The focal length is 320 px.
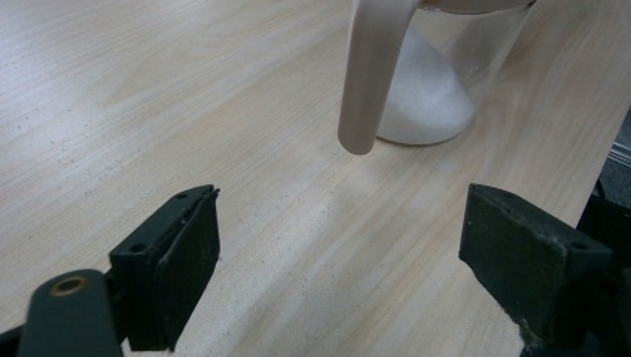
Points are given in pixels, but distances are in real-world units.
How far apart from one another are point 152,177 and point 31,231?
2.16 inches

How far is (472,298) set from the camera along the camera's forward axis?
5.23 inches

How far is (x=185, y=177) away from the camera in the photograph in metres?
0.17

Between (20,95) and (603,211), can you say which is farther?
(603,211)

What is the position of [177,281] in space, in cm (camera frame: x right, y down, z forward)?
(-3.0, 2.2, 7.0)

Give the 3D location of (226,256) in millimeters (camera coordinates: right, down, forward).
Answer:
(-39, 34, 141)

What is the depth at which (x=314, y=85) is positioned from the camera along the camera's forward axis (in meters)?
0.21

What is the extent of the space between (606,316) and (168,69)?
239 mm

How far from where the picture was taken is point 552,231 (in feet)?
0.22

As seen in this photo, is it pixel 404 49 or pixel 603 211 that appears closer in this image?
pixel 404 49

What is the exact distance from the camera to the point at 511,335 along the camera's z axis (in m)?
0.12

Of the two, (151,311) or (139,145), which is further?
(139,145)

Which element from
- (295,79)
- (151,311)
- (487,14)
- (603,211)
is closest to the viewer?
(151,311)

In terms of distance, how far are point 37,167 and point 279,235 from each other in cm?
13.2

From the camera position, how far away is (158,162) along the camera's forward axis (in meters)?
0.17

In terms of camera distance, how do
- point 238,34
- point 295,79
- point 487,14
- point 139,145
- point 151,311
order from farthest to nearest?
point 238,34 > point 295,79 > point 139,145 > point 487,14 > point 151,311

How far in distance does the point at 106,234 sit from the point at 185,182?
4.1 cm

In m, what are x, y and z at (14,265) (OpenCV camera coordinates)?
(-0.127, 0.037, 0.136)

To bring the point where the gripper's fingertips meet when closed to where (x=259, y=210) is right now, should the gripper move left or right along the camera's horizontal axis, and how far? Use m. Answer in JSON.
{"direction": "left", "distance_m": 0.036}

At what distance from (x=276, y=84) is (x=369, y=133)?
0.319 feet

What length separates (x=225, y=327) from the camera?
0.12 m

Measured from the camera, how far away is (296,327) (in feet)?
0.41

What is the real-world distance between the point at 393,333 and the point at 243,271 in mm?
65

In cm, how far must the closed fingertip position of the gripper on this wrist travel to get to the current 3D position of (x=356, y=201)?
4.6

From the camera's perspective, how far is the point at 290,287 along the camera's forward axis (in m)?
0.13

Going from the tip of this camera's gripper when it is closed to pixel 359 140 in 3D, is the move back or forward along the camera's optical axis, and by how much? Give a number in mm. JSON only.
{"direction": "forward", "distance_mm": 26}

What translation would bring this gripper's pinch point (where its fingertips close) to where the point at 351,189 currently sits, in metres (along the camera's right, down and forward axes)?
(0.009, -0.002, 0.049)
